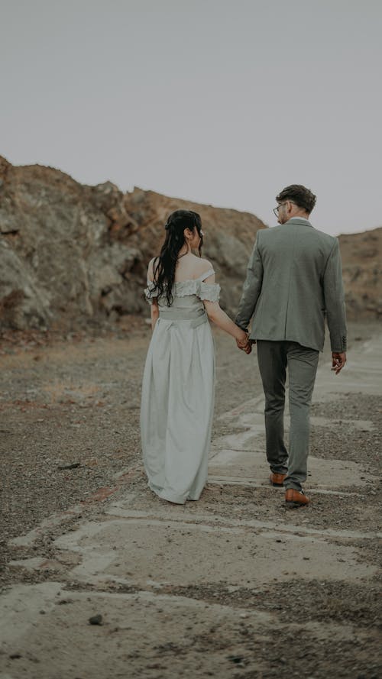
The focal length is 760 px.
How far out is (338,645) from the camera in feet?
10.1

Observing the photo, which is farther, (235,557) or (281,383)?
(281,383)

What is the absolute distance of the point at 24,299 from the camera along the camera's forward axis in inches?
833

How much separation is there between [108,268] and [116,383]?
14.0 m

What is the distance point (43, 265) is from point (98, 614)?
21.2 m

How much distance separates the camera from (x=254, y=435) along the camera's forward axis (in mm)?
7730

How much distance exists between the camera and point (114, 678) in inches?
112

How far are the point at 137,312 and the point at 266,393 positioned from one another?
21762mm

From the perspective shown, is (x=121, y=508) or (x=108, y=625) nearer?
(x=108, y=625)

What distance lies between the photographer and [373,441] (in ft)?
25.0

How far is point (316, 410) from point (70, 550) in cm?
585

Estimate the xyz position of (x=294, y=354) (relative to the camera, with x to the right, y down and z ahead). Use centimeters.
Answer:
(71, 10, 528)

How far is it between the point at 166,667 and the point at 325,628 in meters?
0.74

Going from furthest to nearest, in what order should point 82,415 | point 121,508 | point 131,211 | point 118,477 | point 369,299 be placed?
point 369,299
point 131,211
point 82,415
point 118,477
point 121,508

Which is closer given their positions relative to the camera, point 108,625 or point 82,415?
point 108,625

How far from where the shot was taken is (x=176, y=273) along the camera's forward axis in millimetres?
5406

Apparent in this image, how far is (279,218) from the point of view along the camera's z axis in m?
5.45

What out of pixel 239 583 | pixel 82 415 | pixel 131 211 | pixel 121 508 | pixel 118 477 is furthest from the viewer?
pixel 131 211

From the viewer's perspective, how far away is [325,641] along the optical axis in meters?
3.12

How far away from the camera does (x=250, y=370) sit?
50.2ft

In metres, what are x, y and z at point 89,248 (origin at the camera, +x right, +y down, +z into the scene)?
(-3.40, -3.06, 25.70)

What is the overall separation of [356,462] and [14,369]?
9149mm

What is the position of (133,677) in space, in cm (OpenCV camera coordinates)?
(-21, 126, 285)
